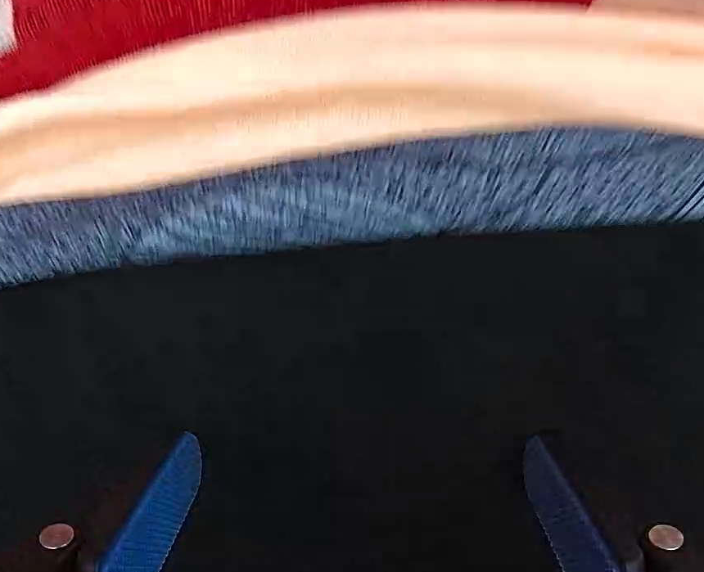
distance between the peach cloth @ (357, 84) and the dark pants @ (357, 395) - 0.106 m
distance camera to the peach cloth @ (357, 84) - 0.169 m
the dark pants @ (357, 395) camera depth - 0.151 m
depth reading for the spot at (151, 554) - 0.084 m
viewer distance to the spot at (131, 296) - 0.164 m
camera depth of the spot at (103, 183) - 0.171 m
